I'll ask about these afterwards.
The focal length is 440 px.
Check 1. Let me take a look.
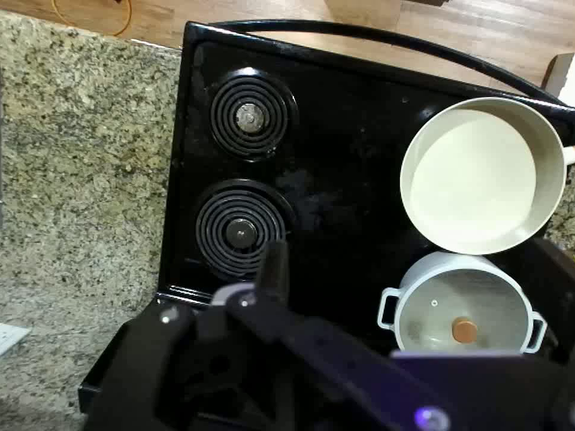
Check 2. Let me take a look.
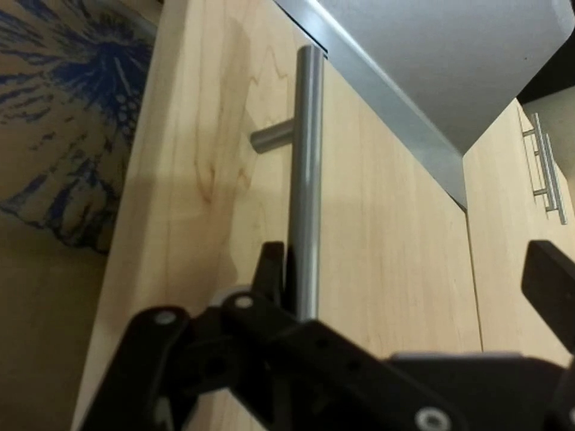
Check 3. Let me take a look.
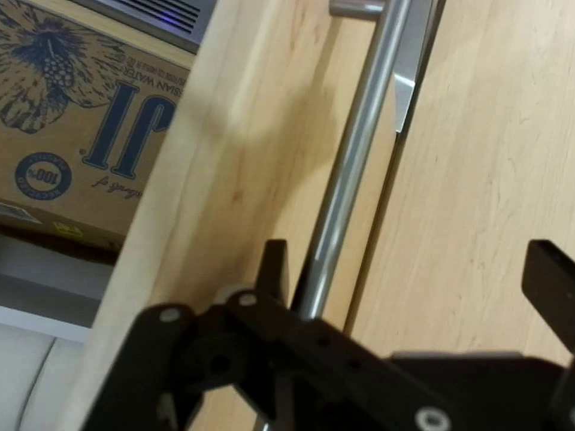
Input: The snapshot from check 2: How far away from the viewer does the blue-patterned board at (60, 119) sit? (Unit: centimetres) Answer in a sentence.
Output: The camera sees the blue-patterned board at (60, 119) at a depth of 18.5 centimeters.
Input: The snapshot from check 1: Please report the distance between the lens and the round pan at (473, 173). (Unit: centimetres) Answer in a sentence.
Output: The camera sees the round pan at (473, 173) at a depth of 66.5 centimeters.
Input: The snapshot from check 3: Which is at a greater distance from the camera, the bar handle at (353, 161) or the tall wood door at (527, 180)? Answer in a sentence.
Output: Of the two, the bar handle at (353, 161) and the tall wood door at (527, 180), the farther is the tall wood door.
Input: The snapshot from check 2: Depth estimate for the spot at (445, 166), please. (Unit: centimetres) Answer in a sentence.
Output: Relative to the camera, the spot at (445, 166) sits at a depth of 44.4 centimeters.
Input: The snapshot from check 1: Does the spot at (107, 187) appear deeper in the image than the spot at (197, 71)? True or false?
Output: True.
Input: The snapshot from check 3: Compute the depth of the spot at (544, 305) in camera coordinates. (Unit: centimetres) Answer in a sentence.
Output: The distance from the camera to the spot at (544, 305) is 14.0 centimeters.
